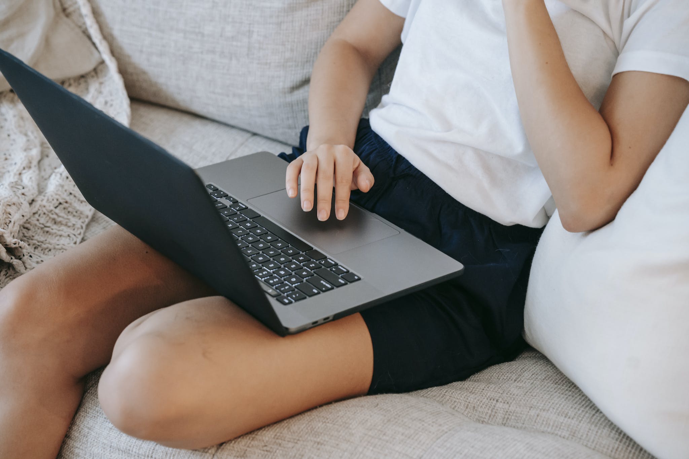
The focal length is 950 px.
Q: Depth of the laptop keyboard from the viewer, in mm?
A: 1047 millimetres.
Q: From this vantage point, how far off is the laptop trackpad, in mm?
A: 1091 millimetres.
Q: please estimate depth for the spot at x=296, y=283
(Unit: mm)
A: 995 millimetres.
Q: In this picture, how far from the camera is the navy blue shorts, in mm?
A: 1076 millimetres.
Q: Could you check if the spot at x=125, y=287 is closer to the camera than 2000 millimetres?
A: Yes.
